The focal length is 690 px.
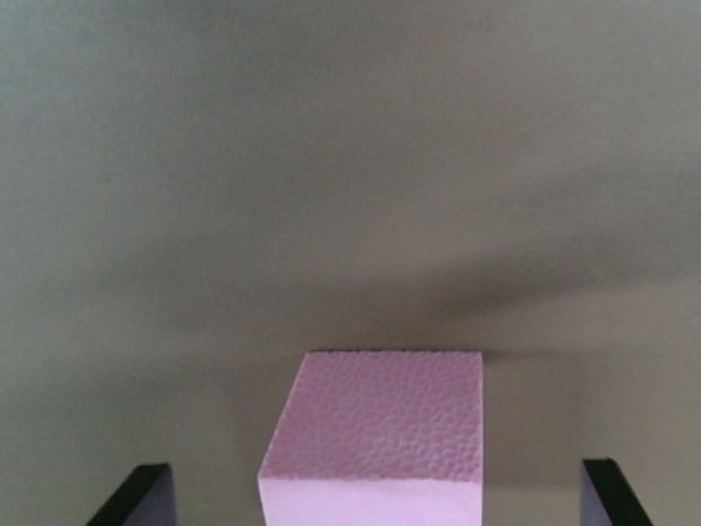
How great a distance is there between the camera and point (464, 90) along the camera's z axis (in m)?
0.187

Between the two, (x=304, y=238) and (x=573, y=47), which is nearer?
(x=573, y=47)

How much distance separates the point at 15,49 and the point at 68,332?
100 millimetres

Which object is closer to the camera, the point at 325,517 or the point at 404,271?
the point at 325,517

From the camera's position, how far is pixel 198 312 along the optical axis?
0.241 m

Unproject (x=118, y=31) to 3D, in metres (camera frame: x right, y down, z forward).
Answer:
(-0.064, -0.065, 0.196)

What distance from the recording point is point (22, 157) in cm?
22.2

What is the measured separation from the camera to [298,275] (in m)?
0.227

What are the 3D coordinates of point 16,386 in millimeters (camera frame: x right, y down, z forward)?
(-122, 45, 272)

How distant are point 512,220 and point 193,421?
5.61 inches

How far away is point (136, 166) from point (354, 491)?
0.115 metres

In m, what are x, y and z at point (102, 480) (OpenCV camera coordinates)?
(-0.097, 0.086, 0.290)

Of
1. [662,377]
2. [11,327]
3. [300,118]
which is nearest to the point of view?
[300,118]

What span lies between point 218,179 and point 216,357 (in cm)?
6.9

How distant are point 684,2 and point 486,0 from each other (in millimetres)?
51

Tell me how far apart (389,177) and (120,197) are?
0.086 metres

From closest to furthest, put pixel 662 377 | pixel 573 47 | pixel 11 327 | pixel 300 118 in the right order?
1. pixel 573 47
2. pixel 300 118
3. pixel 662 377
4. pixel 11 327

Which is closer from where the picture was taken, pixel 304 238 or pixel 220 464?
pixel 304 238

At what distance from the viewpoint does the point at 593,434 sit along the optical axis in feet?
0.786

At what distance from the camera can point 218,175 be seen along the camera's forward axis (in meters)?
0.214

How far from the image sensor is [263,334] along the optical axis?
0.241 meters

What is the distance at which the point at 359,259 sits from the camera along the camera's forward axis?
8.65 inches

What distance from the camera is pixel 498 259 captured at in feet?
0.693
